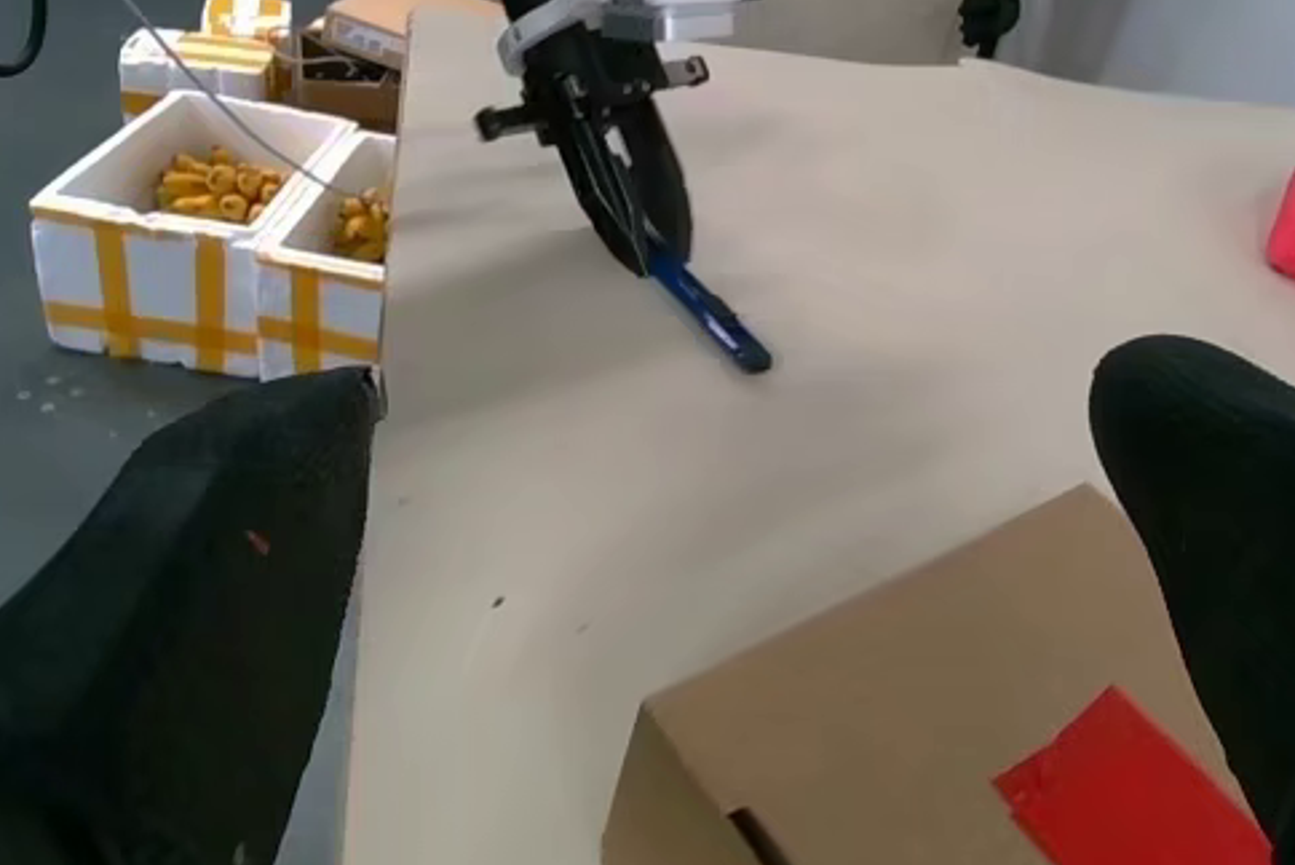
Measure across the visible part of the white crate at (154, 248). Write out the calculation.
Actual size ≈ 37.3 cm
Endpoints: (124, 355), (199, 95)
Size in pixels = √((199 - 124)² + (355 - 95)²) = 271 px
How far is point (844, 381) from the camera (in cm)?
41.0
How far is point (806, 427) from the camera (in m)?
0.380
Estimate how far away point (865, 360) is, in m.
0.426
